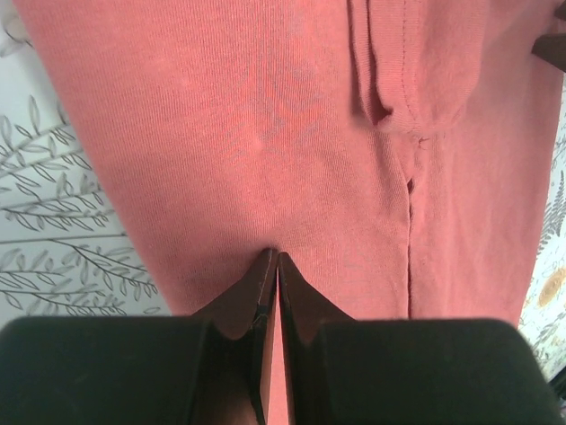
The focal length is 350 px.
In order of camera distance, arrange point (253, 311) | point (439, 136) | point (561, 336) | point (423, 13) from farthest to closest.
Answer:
point (561, 336) > point (439, 136) > point (423, 13) > point (253, 311)

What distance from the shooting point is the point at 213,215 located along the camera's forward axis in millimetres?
126

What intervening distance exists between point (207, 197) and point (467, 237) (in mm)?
171

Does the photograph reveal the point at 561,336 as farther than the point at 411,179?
Yes

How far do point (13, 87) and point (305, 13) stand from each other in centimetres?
8.7

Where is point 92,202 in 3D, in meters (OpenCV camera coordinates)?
(-0.059, -0.003, 0.108)

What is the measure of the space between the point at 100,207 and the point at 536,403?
4.47 inches

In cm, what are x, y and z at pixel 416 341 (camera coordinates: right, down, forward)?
(1.2, 1.2, 3.2)

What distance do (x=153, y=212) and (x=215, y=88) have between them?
0.045 m

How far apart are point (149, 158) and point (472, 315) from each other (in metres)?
0.251

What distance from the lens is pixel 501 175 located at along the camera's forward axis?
8.35 inches

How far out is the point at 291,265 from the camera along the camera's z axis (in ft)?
0.400

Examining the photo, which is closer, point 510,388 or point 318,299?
point 510,388

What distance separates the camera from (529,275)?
27.8cm

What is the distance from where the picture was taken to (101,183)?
10.6 cm

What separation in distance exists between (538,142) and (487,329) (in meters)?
0.234

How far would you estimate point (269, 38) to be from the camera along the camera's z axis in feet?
0.370

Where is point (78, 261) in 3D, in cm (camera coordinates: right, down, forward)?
(-6.6, 1.6, 11.2)

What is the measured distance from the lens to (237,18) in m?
0.107

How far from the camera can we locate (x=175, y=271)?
0.420 feet

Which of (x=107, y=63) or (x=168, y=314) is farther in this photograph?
(x=168, y=314)

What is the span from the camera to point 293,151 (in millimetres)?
134

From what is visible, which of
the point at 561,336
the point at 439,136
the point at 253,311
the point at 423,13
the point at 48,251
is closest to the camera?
the point at 253,311
